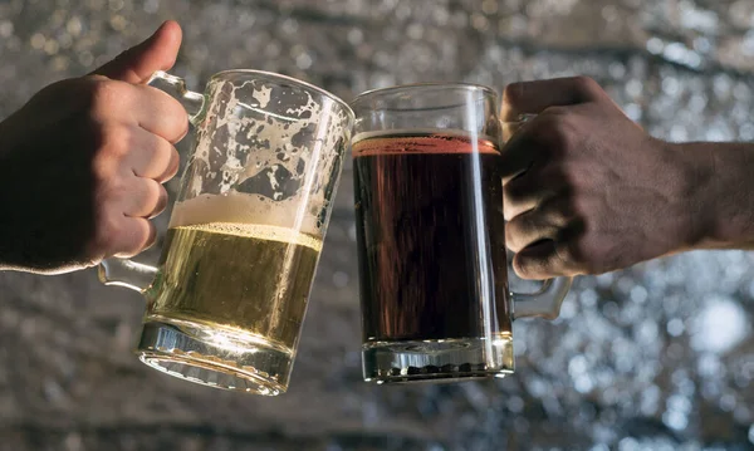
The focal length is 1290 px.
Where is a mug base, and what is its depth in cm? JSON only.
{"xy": [215, 357], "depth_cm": 60.6}
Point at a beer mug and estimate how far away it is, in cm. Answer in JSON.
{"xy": [240, 231], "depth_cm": 61.0}
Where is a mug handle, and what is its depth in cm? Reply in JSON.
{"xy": [127, 266], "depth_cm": 62.5}
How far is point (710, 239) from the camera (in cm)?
74.8
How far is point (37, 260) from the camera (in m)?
0.628
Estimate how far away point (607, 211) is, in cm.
70.2
